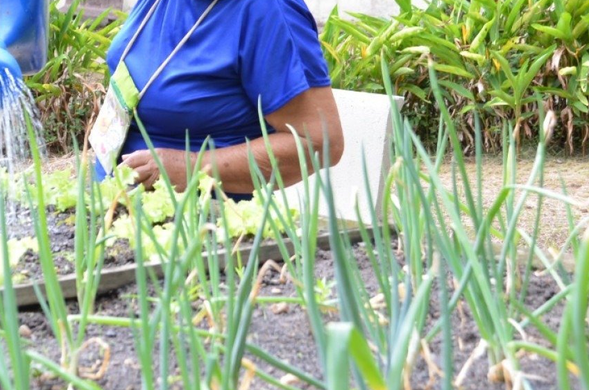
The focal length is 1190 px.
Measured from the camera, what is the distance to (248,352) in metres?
1.49

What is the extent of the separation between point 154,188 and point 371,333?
121 cm

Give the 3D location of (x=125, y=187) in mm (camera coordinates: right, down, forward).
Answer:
(-329, -15, 2302)

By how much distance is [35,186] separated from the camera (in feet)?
8.19

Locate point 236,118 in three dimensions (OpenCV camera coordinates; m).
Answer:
(-0.14, -0.18, 2.84)

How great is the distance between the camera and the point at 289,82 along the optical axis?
271 cm

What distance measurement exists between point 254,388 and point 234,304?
0.33 meters

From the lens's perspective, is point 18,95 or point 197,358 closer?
point 197,358

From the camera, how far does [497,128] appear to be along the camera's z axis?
6840 millimetres

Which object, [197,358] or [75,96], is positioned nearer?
[197,358]

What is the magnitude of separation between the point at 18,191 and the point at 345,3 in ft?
50.0

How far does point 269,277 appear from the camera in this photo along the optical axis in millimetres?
2272

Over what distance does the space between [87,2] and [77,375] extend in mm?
16930

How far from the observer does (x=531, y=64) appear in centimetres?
669

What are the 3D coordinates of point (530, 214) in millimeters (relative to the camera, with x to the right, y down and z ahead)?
(989, 81, 5166)

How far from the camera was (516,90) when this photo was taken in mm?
6587

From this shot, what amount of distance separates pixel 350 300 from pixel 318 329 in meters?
0.07

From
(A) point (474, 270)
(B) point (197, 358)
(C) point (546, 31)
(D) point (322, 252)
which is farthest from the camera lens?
(C) point (546, 31)

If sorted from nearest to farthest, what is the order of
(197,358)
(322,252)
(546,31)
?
(197,358) < (322,252) < (546,31)

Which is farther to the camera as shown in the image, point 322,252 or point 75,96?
point 75,96

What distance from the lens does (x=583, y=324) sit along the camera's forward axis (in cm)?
112

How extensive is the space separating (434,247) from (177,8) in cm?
130

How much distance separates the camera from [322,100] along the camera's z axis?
2804mm
